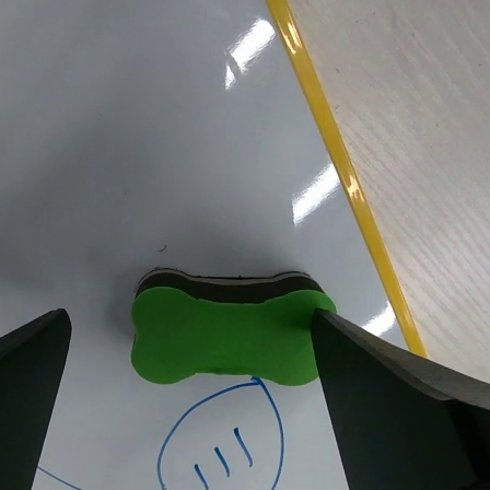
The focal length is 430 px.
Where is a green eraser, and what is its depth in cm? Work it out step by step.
Pixel: (199, 325)
Edge pixels: (232, 374), (234, 279)
Apparent size = √((234 - 232)² + (374 - 279)²) = 95 px
Real size ≈ 3.6 cm
Depth = focal length · real size / apparent size = 430 · 3.6 / 95 = 16.3 cm
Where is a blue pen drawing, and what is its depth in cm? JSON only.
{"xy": [255, 483], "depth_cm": 21.1}
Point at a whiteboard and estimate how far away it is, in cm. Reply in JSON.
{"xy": [44, 152], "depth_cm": 14.4}
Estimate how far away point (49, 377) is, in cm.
13.2
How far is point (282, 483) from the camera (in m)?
0.211
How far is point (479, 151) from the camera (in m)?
0.149
